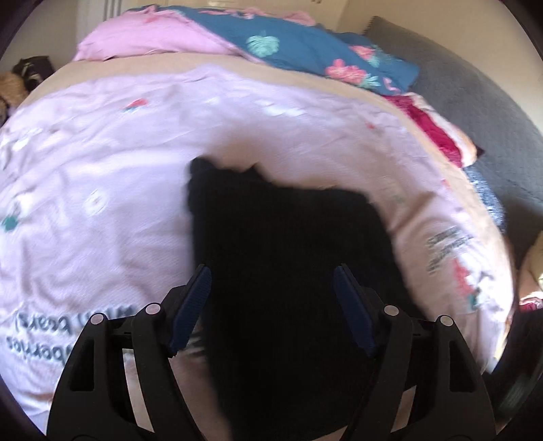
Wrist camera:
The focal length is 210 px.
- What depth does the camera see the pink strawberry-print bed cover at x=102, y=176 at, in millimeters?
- 189 millimeters
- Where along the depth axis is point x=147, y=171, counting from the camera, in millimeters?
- 217 millimeters
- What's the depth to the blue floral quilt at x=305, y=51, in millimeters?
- 605 millimeters
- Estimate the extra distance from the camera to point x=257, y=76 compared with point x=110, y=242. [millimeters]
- 354 millimeters
